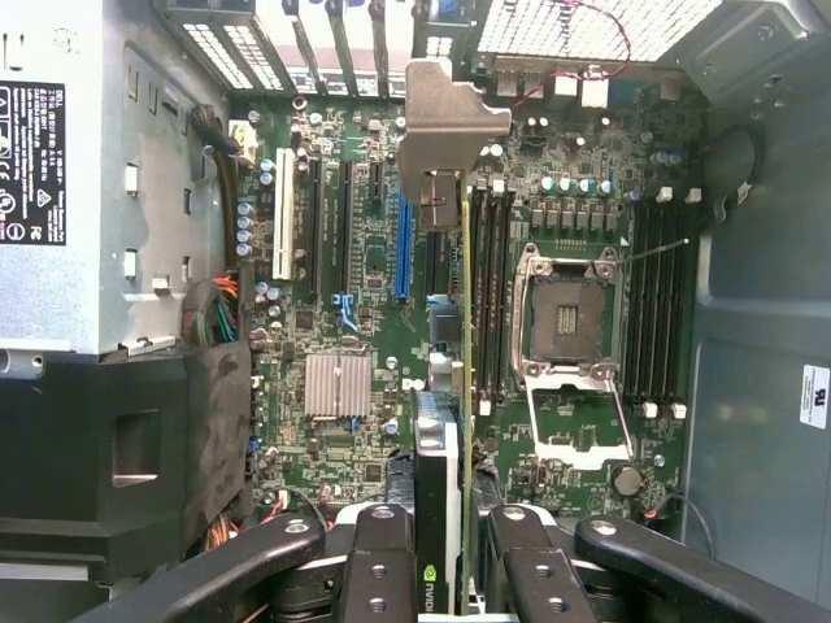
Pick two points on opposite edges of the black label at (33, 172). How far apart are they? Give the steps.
Real size ≈ 6.3 cm
Edge pixels: (33, 83), (33, 243)
Size in pixels = 243 − 83 = 160 px
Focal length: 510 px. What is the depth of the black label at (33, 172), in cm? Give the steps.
Distance from the camera = focal length × real size ÷ size in pixels = 510 × 6.3 ÷ 160 = 20.1 cm
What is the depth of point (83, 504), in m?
0.210
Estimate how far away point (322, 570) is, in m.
0.096
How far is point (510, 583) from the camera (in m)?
0.084
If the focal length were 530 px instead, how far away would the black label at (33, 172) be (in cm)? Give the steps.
Distance from the camera = focal length × real size ÷ size in pixels = 530 × 6.3 ÷ 160 = 20.9 cm
